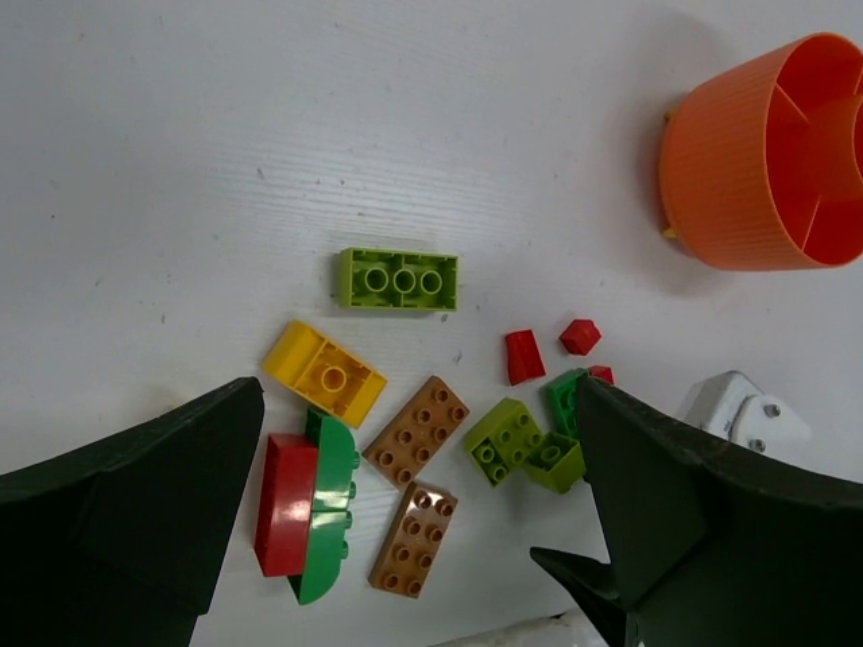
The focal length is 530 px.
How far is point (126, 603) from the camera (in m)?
0.087
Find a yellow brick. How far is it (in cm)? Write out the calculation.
Pixel: (304, 360)
Edge pixels: (277, 342), (371, 405)
Size in the image = sqrt((371 - 277)^2 + (405 - 342)^2) = 113 px
Real size: about 6.0 cm
Depth = focal length * real size / size in the image = 530 * 6.0 / 113 = 28.1 cm
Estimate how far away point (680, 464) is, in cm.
8.5
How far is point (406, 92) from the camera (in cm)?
30.6
